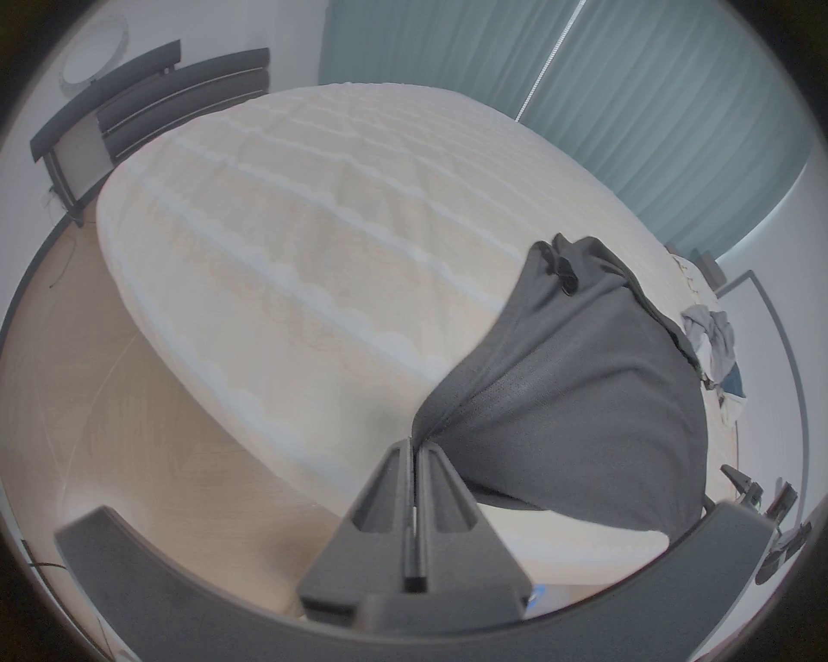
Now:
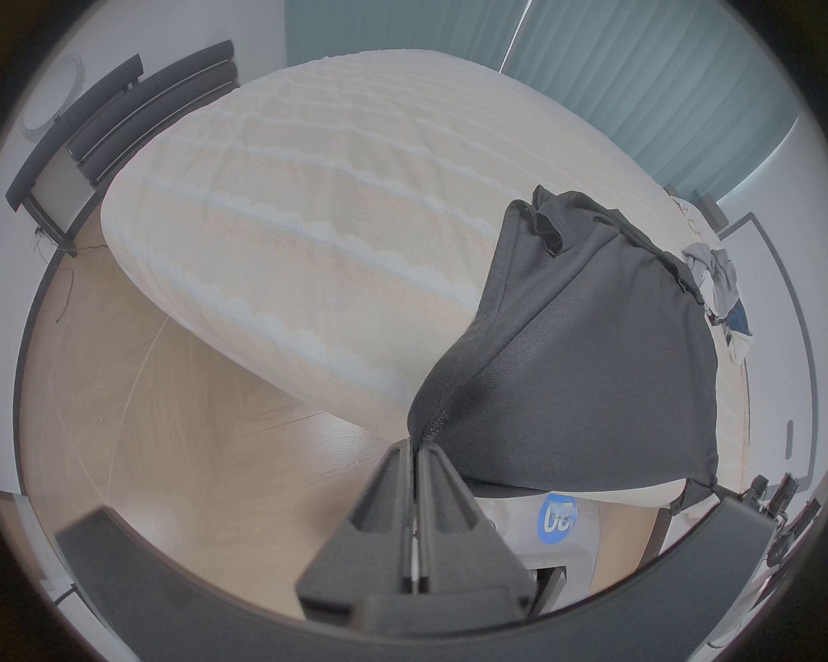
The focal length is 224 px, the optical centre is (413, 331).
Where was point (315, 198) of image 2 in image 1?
[287, 234]
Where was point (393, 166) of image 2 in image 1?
[381, 206]
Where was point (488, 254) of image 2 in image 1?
[471, 322]
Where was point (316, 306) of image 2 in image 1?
[262, 365]
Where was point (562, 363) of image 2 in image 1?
[540, 455]
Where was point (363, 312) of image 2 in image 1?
[311, 380]
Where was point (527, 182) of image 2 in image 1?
[527, 237]
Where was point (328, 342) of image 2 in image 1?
[268, 409]
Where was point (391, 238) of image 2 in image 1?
[359, 294]
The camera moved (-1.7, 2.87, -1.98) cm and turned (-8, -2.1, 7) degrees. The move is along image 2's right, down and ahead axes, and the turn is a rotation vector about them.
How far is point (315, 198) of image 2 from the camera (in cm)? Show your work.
Match in image 1: (287, 234)
Lens distortion: too large to triangulate
Depth by eye ≈ 15.4 cm
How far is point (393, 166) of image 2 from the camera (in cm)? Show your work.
Match in image 1: (381, 206)
Lens distortion: too large to triangulate
Depth by eye ≈ 18.4 cm
